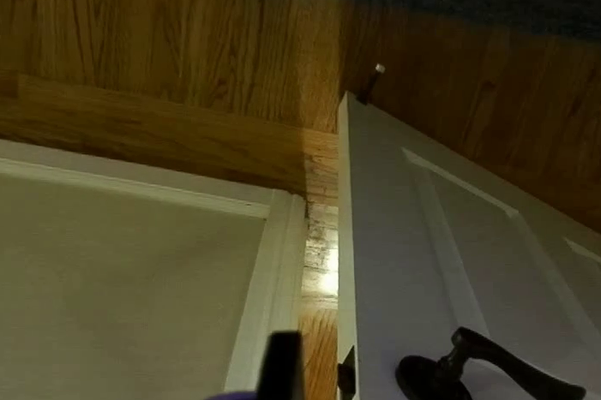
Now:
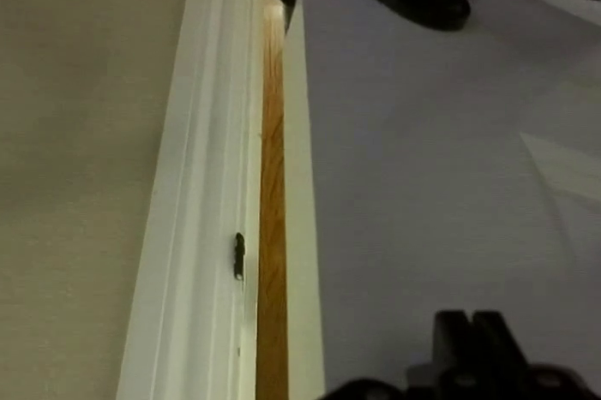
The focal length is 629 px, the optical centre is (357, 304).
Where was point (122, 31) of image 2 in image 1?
[187, 362]
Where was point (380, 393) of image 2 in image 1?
on the gripper
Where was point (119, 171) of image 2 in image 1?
out of view
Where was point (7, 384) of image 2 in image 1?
out of view
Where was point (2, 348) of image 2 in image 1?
out of view
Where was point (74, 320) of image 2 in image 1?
out of view
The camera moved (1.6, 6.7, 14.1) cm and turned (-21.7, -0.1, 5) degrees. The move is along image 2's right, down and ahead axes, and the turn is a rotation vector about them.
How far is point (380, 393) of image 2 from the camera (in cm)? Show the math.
Same point in image 1: it moves with the camera, so can't triangulate
Depth: about 12.2 cm
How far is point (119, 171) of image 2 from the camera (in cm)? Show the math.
Same point in image 1: out of view, so can't triangulate
Depth: about 50.5 cm
